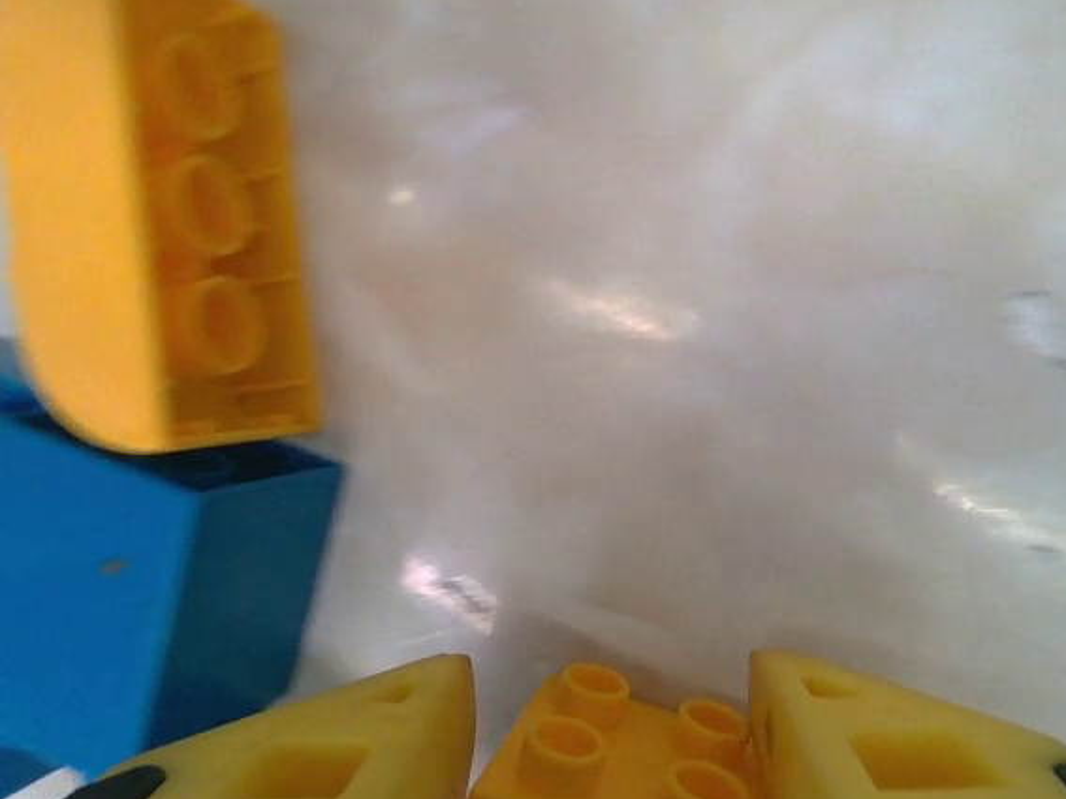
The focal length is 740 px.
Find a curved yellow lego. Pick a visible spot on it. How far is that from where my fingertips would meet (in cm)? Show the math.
Where the fingertips would meet: pixel (606, 689), depth: about 9.3 cm
Curved yellow lego: pixel (160, 281), depth: about 9.1 cm
Forward = object depth - fingertip depth = 9.1 - 9.3 = -0.2 cm
Right of the fingertips: about -5.5 cm
Down from the fingertips: about -5.1 cm
Total distance = sqrt(forward^2 + right^2 + down^2) = sqrt((-0.2)^2 + (-5.5)^2 + (-5.1)^2) = 7.5 cm
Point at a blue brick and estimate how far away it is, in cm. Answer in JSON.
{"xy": [160, 572], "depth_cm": 8.6}
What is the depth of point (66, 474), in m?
0.088
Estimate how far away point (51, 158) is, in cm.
8.6
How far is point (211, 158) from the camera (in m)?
0.099
